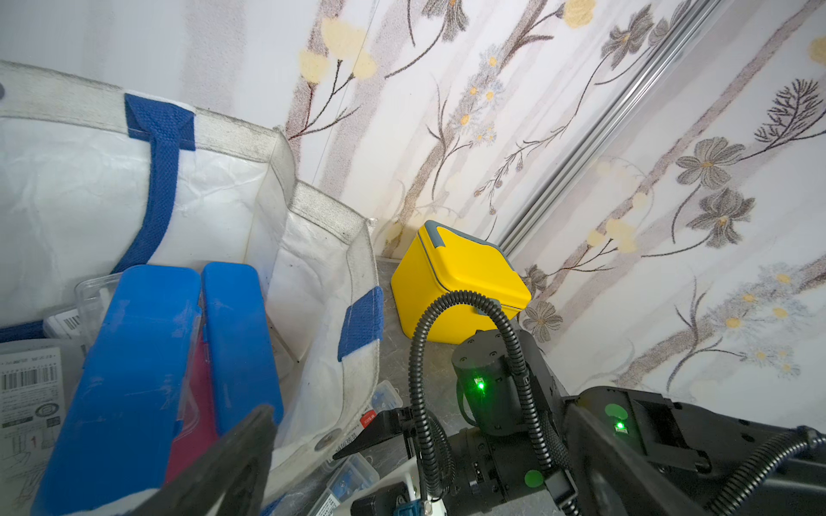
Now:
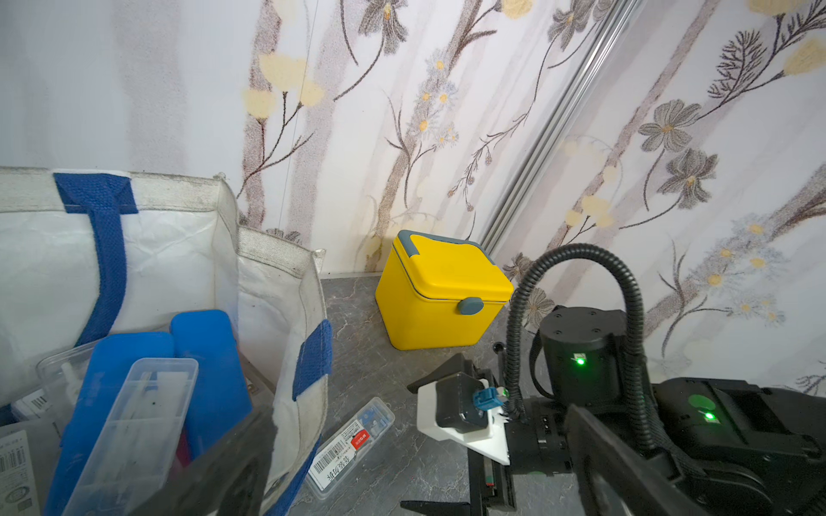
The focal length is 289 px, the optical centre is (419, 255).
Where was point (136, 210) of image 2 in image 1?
[193, 148]
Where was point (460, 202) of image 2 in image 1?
[484, 204]
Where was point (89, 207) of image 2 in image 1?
[153, 135]
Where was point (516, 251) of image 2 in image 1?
[531, 262]
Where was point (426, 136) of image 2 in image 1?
[466, 131]
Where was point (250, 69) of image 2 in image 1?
[311, 30]
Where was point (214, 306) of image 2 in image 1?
[244, 261]
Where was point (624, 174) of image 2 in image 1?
[654, 203]
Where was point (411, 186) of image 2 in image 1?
[441, 178]
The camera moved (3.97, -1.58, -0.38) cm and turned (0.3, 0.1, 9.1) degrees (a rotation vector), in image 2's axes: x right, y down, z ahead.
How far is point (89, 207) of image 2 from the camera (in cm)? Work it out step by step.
Match in image 1: (153, 135)
Lens distortion: small
Without the rotation = (153, 135) rotated by (-0.3, -0.1, -9.1) degrees = (137, 180)
Parallax in x = 137 − 89 = 48 px
Pixels from centre = 137 − 419 = -282 px
Depth = (focal length × move right − pixels from centre × move ahead) / parallax = (289 × 3.97 − (-282) × (-0.38)) / 48 = (1147.33 − 107.16) / 48 = 1040.17 / 48 = 21.7 cm
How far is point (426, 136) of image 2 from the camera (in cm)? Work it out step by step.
Match in image 1: (466, 131)
Lens distortion: small, but non-square pixels can throw off triangulation
Depth by eye ≈ 57.1 cm
